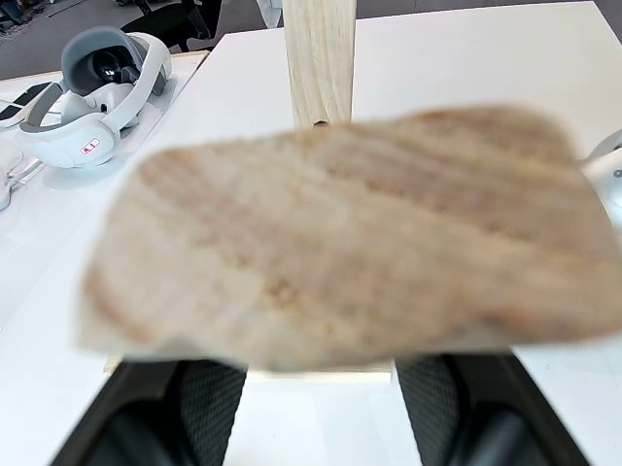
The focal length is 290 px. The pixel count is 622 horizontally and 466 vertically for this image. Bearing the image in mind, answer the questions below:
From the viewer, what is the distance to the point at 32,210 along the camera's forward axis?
354 millimetres

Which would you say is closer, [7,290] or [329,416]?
[329,416]

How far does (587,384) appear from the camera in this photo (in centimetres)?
19.7

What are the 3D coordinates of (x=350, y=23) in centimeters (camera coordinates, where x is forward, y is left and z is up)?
(12.2, -1.3, 9.5)

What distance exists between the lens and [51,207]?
0.353m

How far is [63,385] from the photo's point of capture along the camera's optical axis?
0.235 meters

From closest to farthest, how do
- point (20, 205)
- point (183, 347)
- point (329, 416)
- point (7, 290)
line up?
1. point (183, 347)
2. point (329, 416)
3. point (7, 290)
4. point (20, 205)

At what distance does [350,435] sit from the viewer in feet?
0.640

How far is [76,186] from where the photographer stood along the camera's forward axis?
0.367 meters

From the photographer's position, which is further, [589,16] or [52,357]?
[589,16]

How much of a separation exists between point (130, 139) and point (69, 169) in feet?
0.282

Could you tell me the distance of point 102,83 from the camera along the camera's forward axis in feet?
1.389

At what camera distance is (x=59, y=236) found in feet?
1.067

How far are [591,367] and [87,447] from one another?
27.9 cm

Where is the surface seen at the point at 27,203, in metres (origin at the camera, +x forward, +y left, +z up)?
(0.362, 0.359, 0.063)

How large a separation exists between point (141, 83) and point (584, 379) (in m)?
0.578

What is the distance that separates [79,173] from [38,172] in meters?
0.070
